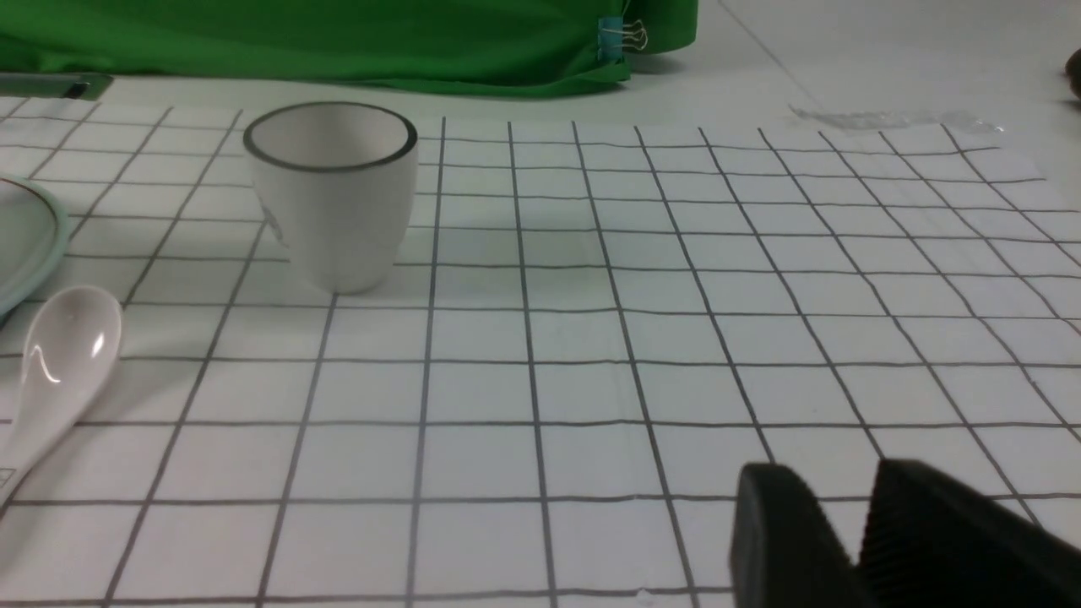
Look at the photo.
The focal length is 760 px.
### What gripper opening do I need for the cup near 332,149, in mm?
About 68 mm.

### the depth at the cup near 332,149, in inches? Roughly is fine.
I'd say 15 in.

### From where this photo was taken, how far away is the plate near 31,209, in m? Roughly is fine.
Roughly 0.39 m from the viewpoint.

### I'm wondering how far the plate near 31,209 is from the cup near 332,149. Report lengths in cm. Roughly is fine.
They're about 16 cm apart.

